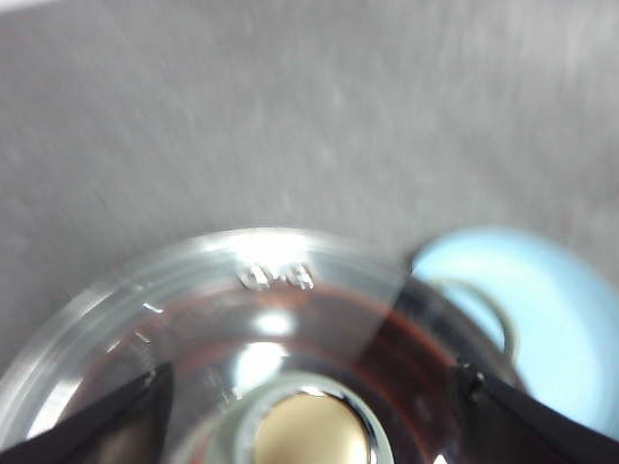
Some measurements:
1. wrist view, how much up or down to line the jaws with the knob? (in millimetres)
37 millimetres down
2. how far forward must the claw go to be level with the knob
(in millimetres)
~14 millimetres
